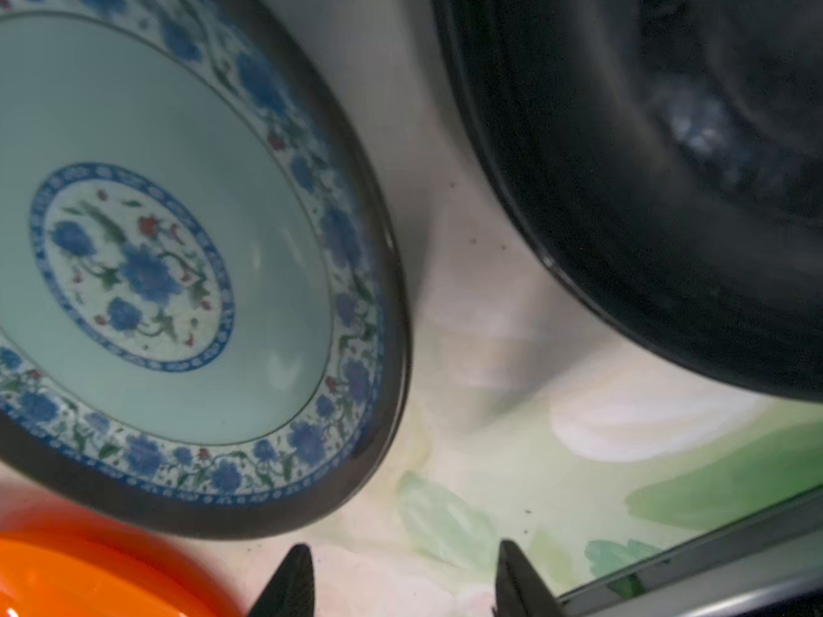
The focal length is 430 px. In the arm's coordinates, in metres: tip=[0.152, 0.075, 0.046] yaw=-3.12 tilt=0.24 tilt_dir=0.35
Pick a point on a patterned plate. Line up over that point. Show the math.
Patterned plate: pixel (123, 232)
Going straight down, the gripper lands at: (419, 441)
Error right in the image: about -0.073 m
Error up in the image: about 0.056 m
Image right, in the arm's axes = (cos(yaw), sin(yaw)) = (cos(-3.12), sin(-3.12)) = (-1.000, -0.022)
Image up, in the arm's axes = (-sin(yaw), cos(yaw)) = (0.022, -1.000)
Move = error right * image right + error up * image up = -0.073 * (-1.000, -0.022) + 0.056 * (0.022, -1.000) = (0.074, -0.054) m
New position = tip + move = (0.152, 0.075) + (0.074, -0.054) = (0.226, 0.021) m
Length of the move = sqrt(0.074^2 + (-0.054)^2) = 0.092 m
Lined up before moving (within 0.02 m)? 0.092 >= 0.02, so no
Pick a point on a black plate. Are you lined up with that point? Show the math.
Black plate: pixel (733, 186)
Going straight down, the gripper lands at: (419, 441)
Error right in the image: about 0.055 m
Error up in the image: about 0.072 m
Image right, in the arm's axes = (cos(yaw), sin(yaw)) = (cos(-3.12), sin(-3.12)) = (-1.000, -0.022)
Image up, in the arm's axes = (-sin(yaw), cos(yaw)) = (0.022, -1.000)
Move = error right * image right + error up * image up = 0.055 * (-1.000, -0.022) + 0.072 * (0.022, -1.000) = (-0.053, -0.073) m
New position = tip + move = (0.152, 0.075) + (-0.053, -0.073) = (0.099, 0.002) m
Length of the move = sqrt((-0.053)^2 + (-0.073)^2) = 0.090 m
Lined up (within 0.02 m)? 0.090 >= 0.02, so no
